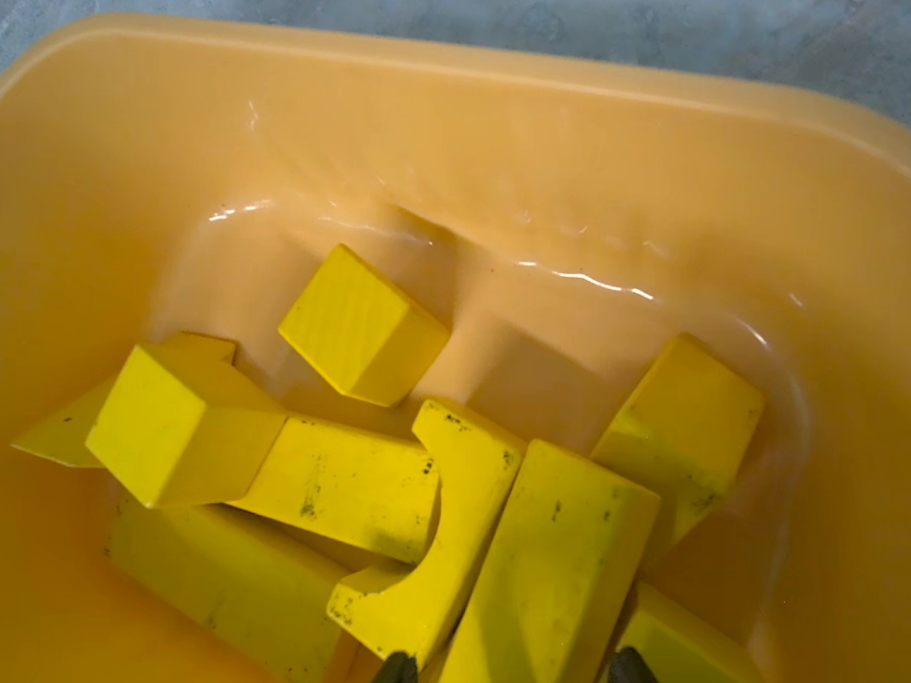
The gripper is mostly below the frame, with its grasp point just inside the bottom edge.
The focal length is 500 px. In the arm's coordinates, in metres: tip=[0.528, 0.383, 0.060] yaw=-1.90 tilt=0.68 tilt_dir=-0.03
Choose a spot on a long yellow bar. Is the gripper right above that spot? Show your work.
Long yellow bar: at (538, 607)
Going straight down, the gripper lands at: (511, 660)
Error right in the image ~ 0.006 m
Error up in the image ~ 0.010 m
Image right, in the arm's axes = (cos(yaw), sin(yaw)) = (cos(-1.90), sin(-1.90)) = (-0.323, -0.946)
Image up, in the arm's axes = (-sin(yaw), cos(yaw)) = (0.946, -0.323)
Move = error right * image right + error up * image up = 0.006 * (-0.323, -0.946) + 0.010 * (0.946, -0.323) = (0.008, -0.009) m
Goal = tip + move = (0.528, 0.383) + (0.008, -0.009) = (0.536, 0.374) m
Distance to move = sqrt(0.008**2 + (-0.009)**2) = 0.012 m
Lined up (within 0.02 m)? 0.012 < 0.02, so yes
